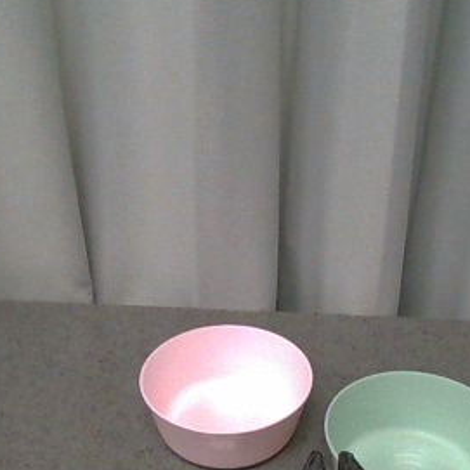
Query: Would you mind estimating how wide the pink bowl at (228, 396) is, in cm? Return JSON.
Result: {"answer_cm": 11.3}
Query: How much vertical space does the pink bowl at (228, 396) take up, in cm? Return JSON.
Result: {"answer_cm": 4.6}
